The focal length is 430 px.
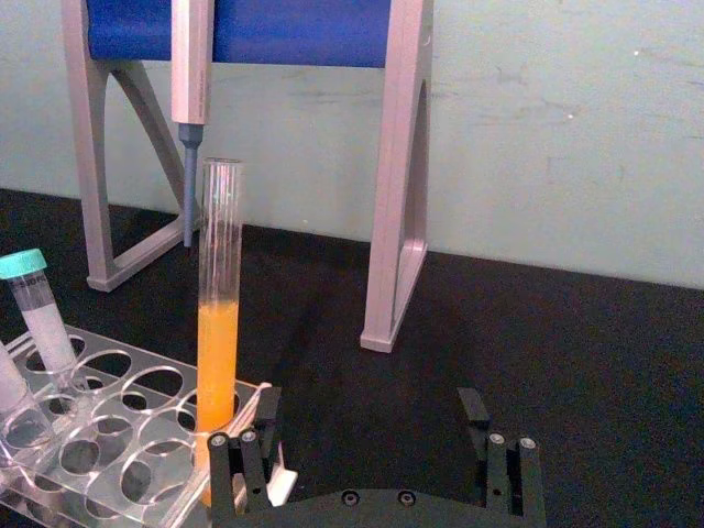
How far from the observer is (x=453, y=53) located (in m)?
0.382

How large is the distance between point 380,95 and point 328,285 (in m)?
0.193

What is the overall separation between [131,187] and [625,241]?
0.592m

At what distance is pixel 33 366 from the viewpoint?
250 millimetres

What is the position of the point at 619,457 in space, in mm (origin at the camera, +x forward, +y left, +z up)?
(261, -165, -117)

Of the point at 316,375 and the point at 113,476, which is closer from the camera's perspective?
the point at 113,476

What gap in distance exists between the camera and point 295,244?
0.495 metres

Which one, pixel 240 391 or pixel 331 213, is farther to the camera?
pixel 331 213

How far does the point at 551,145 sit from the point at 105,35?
0.394m

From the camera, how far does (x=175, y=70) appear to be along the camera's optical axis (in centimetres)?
30.3

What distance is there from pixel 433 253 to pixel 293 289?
161 millimetres

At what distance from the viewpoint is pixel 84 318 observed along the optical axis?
1.263 ft

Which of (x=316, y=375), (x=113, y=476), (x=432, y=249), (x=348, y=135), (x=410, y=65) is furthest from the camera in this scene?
(x=432, y=249)

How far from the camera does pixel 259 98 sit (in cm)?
46.0

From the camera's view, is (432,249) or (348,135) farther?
(432,249)

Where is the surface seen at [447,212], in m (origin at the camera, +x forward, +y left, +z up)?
(0.457, -0.103, 0.054)

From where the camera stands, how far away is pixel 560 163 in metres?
0.400

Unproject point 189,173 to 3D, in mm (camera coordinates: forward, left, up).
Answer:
(339, 125, 71)

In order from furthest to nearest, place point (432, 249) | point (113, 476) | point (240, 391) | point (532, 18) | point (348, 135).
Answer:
point (432, 249) → point (348, 135) → point (532, 18) → point (240, 391) → point (113, 476)

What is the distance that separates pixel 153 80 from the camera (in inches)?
19.34

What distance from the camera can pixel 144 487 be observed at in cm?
19.7

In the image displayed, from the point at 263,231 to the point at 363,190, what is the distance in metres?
0.134

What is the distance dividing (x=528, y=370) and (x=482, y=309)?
0.076m
